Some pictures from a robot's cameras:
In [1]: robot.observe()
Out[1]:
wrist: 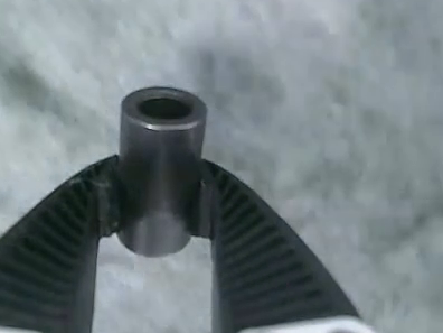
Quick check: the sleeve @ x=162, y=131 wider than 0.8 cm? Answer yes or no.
Yes.
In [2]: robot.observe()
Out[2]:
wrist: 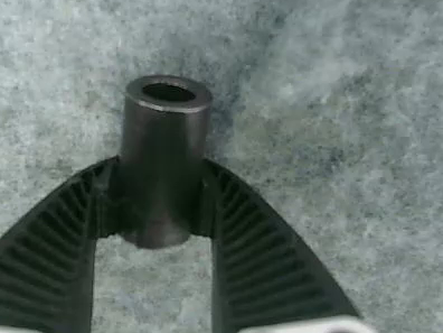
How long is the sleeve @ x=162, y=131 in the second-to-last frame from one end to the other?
I make the sleeve @ x=162, y=131 in the second-to-last frame about 4.0 cm.
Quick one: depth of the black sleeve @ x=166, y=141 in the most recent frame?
About 10.0 cm from the camera.
